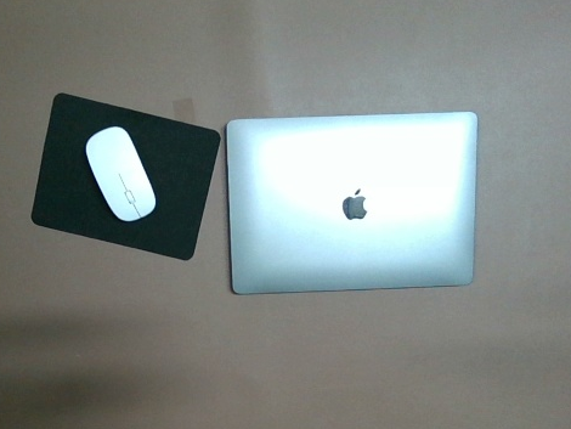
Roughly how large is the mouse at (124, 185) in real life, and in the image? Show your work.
Real size ≈ 11.2 cm
Opposite edges: (101, 130), (139, 219)
Apparent size = √((139 - 101)² + (219 - 130)²) = 97 px
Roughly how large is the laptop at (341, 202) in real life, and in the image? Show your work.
Real size ≈ 30.0 cm
Opposite edges: (230, 207), (474, 198)
Apparent size = √((474 - 230)² + (207 - 198)²) = 244 px
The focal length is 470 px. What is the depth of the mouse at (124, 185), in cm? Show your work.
Distance = focal length × real size / apparent size = 470 × 11.2 / 97 = 54.3 cm
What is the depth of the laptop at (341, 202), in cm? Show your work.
Distance = focal length × real size / apparent size = 470 × 30.0 / 244 = 57.8 cm
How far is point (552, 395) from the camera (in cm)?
61.4
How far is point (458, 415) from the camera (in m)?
0.617
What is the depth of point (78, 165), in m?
0.571
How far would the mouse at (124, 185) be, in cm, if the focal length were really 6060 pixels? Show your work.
Distance = focal length × real size / apparent size = 6060 × 11.2 / 97 = 699.7 cm
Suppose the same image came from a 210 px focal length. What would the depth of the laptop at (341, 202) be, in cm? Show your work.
Distance = focal length × real size / apparent size = 210 × 30.0 / 244 = 25.8 cm
